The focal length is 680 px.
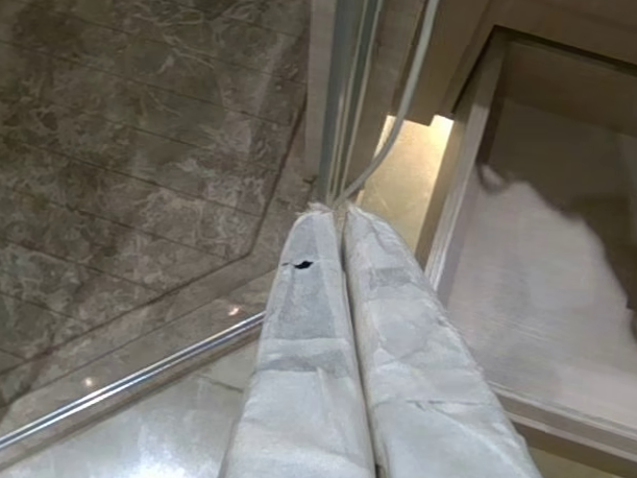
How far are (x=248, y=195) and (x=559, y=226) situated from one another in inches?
17.14

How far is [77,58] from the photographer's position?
1042 mm

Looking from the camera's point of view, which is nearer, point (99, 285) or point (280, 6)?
point (99, 285)

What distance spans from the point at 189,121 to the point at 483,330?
540 millimetres

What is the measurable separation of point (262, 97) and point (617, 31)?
554 millimetres

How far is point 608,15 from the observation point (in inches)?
23.49

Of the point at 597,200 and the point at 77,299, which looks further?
the point at 77,299

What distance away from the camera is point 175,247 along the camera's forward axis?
96.6 cm

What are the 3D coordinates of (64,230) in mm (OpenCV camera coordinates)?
(-370, -13, 963)

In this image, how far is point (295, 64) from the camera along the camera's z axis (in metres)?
1.062

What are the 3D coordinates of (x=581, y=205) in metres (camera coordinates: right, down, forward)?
(0.294, -0.038, 0.789)

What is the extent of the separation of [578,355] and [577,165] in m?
0.216

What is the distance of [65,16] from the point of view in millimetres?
1063

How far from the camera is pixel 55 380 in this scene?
2.928ft

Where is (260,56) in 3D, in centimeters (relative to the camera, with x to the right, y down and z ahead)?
(-9.4, -28.3, 106.2)

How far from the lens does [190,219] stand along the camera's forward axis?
0.981 metres

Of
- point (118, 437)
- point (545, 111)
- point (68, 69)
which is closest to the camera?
point (545, 111)

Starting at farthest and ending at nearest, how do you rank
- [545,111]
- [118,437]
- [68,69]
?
[68,69], [118,437], [545,111]

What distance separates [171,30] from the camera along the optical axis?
106.5cm

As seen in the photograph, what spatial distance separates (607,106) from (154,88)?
0.633 metres

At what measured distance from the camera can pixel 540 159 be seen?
0.800 meters

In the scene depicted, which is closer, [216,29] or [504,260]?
[504,260]

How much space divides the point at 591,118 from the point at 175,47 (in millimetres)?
614
